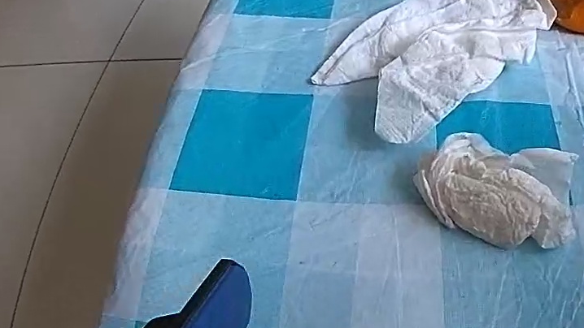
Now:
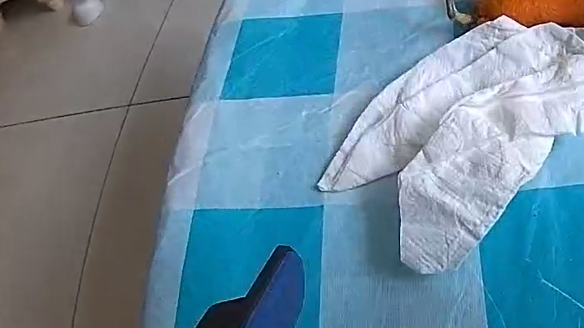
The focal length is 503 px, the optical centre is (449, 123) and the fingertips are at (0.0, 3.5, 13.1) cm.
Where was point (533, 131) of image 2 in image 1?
[488, 54]
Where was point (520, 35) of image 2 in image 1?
out of view
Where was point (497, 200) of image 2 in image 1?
[455, 94]
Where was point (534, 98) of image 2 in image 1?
[492, 33]
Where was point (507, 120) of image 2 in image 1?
[468, 44]
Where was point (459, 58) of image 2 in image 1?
[436, 3]
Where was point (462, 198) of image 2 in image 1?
[427, 91]
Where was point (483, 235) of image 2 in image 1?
[441, 117]
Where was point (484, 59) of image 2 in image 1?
[455, 5]
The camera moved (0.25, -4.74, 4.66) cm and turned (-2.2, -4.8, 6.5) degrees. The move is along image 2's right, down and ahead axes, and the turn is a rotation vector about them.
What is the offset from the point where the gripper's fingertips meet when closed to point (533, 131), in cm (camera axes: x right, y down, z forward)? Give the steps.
Match in image 1: (488, 54)
Lens distortion: small
With the camera's turn undone = (488, 54) rotated by (2.2, 4.8, -6.5) degrees = (522, 27)
Disparity in y = 27 - 131 = -104 px
Pixels from centre = 27 - 123 = -96 px
Depth = (focal length × move down - pixels from centre × move ahead) / disparity = (503 × (-4.74) - (-96) × 4.66) / (-104) = (-2384.22 - (-447.36)) / (-104) = -1936.86 / (-104) = 18.6 cm
Right of the camera = (x - centre x) × depth / focal length = (533 - 449) × 18.6 / 503 = 3.1 cm
Down from the camera = (y - centre y) × depth / focal length = (131 - 123) × 18.6 / 503 = 0.3 cm
Offset = (right, down, depth) - fingertips = (3.1, 0.3, 18.6) - (0.0, 3.5, 13.1) = (3.1, -3.2, 5.5) cm
Is that point where the fingertips would close? no
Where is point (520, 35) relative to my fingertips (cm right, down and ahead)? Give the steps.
Match in image 1: out of view, so can't triangulate
Depth by eye ≈ 21.9 cm
Right of the camera = (x - centre x) × depth / focal length = (520 - 449) × 21.9 / 503 = 3.1 cm
Down from the camera = (y - centre y) × depth / focal length = (35 - 123) × 21.9 / 503 = -3.8 cm
Offset = (right, down, depth) - fingertips = (3.1, -3.8, 21.9) - (0.0, 3.5, 13.1) = (3.1, -7.3, 8.8) cm
Is that point where the fingertips would close? no
